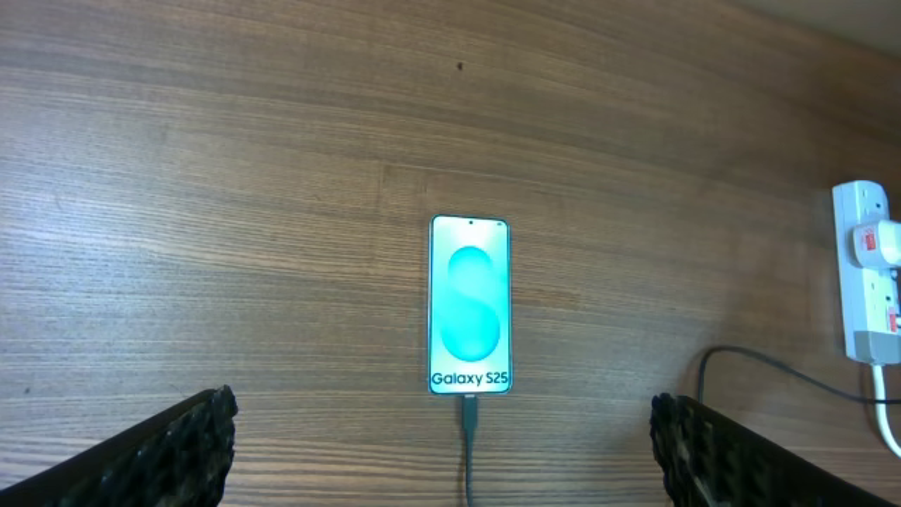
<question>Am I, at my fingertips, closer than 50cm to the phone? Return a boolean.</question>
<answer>true</answer>
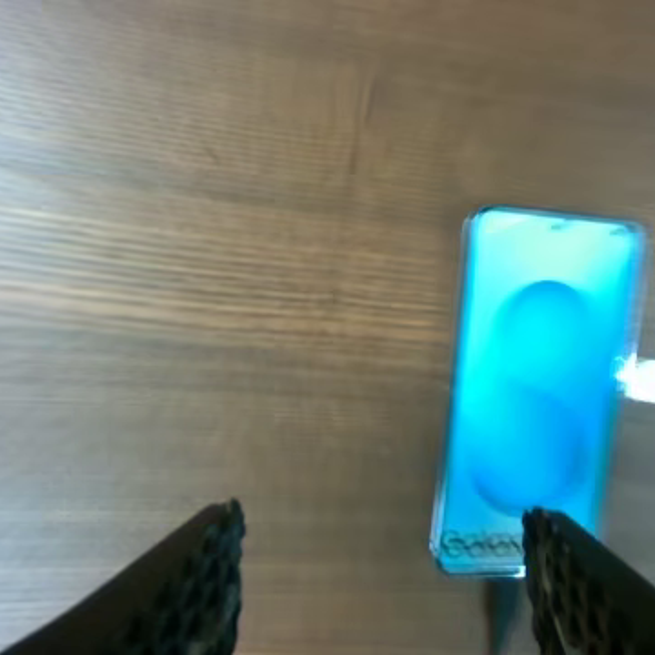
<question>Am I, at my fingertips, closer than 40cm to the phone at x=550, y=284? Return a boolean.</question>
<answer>true</answer>
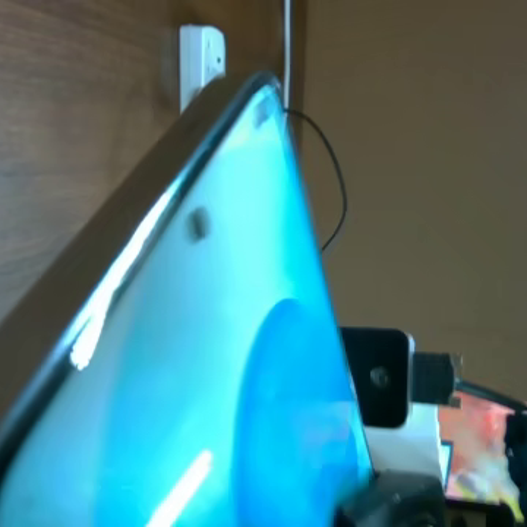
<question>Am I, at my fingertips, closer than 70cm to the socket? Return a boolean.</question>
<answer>true</answer>
